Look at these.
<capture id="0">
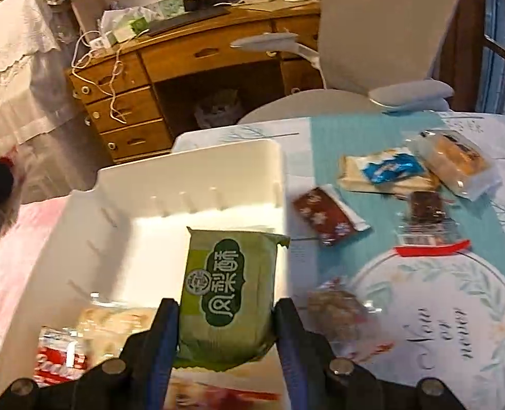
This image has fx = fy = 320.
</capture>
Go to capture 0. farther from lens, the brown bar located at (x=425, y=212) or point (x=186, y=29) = point (x=186, y=29)
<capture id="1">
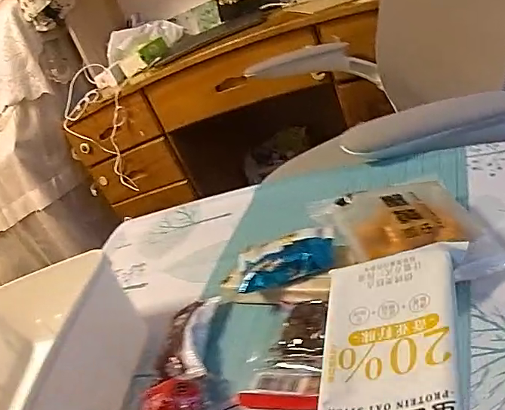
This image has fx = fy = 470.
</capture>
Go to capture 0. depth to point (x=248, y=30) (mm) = 962
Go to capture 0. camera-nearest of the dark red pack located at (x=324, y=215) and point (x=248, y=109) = dark red pack located at (x=324, y=215)
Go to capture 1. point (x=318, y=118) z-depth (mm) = 1642
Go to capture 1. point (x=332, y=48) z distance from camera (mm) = 975
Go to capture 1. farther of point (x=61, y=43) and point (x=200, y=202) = point (x=61, y=43)
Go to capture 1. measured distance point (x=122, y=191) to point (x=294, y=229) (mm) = 1137
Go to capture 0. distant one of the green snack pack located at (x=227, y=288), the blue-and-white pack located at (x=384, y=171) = blue-and-white pack
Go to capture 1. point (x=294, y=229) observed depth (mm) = 433
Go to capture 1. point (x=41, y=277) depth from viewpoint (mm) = 427
